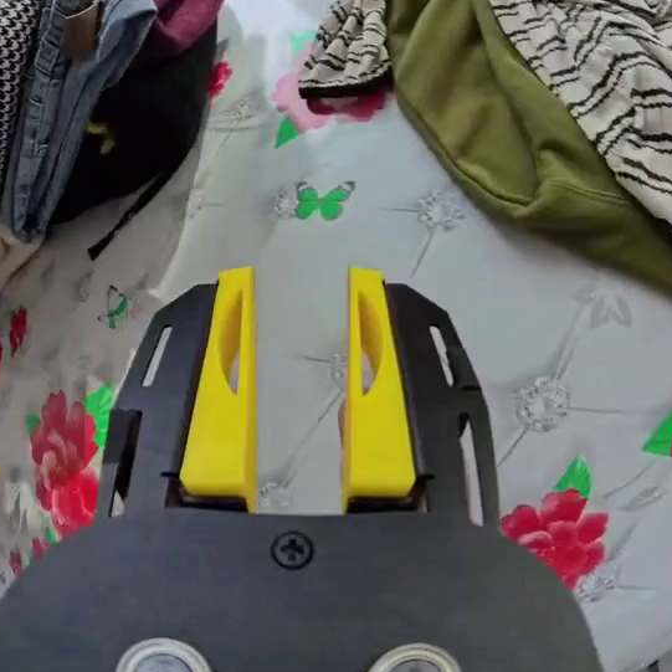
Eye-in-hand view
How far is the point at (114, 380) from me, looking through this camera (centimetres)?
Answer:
approx. 28.2 centimetres
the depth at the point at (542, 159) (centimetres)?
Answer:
approx. 17.5 centimetres
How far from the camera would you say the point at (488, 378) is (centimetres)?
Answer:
approx. 18.7 centimetres
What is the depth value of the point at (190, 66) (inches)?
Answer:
approx. 9.1 inches
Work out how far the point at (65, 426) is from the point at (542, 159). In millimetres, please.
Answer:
approx. 482 millimetres
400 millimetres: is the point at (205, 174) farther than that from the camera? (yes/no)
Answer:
no
